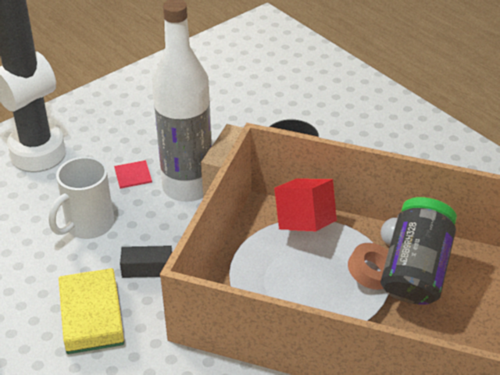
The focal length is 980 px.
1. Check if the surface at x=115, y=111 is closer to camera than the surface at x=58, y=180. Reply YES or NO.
NO
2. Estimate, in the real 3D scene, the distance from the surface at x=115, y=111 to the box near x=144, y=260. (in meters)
Roughly 0.37 meters
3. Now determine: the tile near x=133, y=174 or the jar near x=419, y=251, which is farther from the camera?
The tile
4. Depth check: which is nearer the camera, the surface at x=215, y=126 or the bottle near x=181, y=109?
The bottle near x=181, y=109
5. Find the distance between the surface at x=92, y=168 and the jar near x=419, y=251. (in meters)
Roughly 0.46 meters
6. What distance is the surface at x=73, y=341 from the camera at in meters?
Roughly 1.18 meters
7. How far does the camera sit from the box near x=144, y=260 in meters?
Roughly 1.28 meters
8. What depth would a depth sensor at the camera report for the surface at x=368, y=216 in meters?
Roughly 1.37 meters
